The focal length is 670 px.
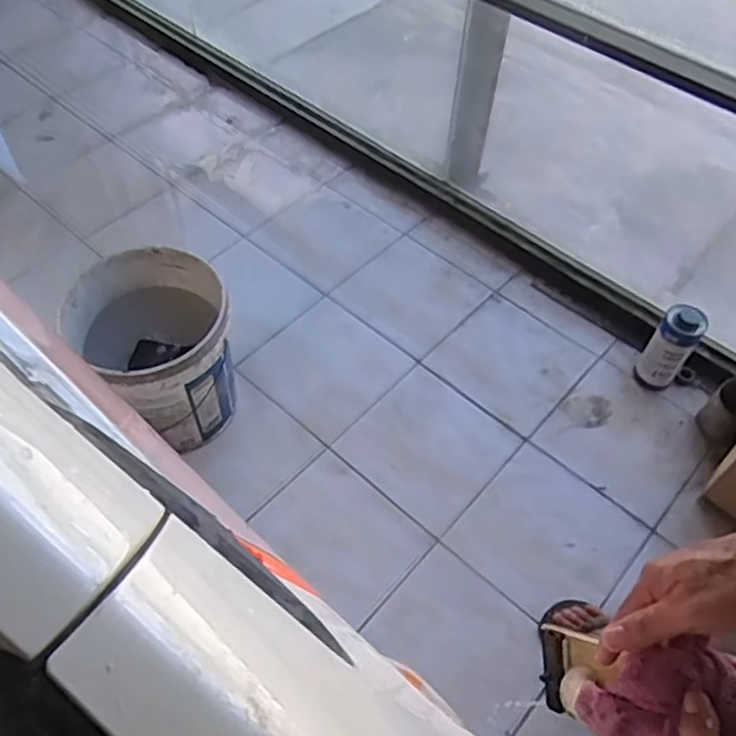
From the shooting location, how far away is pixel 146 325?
1306 millimetres

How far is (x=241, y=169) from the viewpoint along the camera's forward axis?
2.20 meters

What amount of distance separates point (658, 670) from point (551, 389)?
1083 millimetres

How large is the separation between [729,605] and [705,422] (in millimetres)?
1142

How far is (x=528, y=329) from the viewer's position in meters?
1.64

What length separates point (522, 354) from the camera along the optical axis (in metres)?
1.60

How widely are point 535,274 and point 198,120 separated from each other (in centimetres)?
122.7

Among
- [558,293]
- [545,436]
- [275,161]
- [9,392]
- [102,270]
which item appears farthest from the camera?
[275,161]

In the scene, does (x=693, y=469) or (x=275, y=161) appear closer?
(x=693, y=469)

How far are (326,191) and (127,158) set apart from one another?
693 mm

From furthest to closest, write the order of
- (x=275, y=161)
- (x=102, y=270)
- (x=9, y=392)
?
(x=275, y=161)
(x=102, y=270)
(x=9, y=392)

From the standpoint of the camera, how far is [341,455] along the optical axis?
1.43 meters

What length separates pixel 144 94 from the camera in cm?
224.4

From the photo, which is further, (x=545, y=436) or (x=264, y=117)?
(x=264, y=117)

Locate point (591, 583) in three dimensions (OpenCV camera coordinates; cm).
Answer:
(41.9, 40.5, 125.9)

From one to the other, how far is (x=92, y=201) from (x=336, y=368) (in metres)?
1.15

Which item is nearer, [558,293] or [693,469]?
[693,469]

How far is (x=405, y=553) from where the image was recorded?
52.31 inches

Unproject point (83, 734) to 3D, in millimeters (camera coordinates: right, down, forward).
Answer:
(-75, 97, 178)

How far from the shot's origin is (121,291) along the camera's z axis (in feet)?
4.36

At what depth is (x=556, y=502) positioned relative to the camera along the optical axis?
136.9 cm

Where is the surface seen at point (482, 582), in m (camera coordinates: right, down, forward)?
(0.213, 0.401, 1.251)

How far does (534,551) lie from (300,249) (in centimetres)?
111.3
